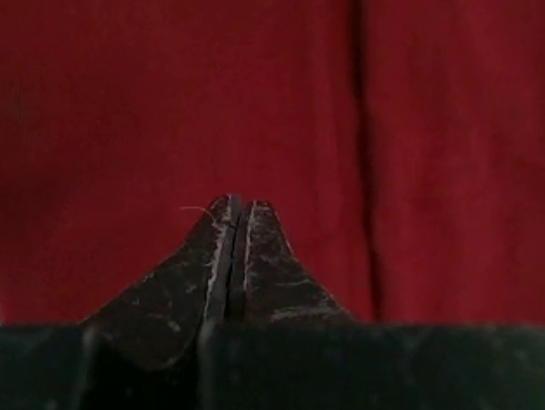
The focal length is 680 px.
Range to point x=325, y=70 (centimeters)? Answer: 19.7 centimeters.
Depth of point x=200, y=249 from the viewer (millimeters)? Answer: 112 millimeters.
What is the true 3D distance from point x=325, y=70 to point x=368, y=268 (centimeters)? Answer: 7.7 centimeters.
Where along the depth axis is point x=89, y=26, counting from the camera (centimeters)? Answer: 15.9 centimeters.
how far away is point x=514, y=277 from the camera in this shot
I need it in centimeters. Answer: 28.1 centimeters.
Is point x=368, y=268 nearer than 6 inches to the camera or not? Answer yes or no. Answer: No.
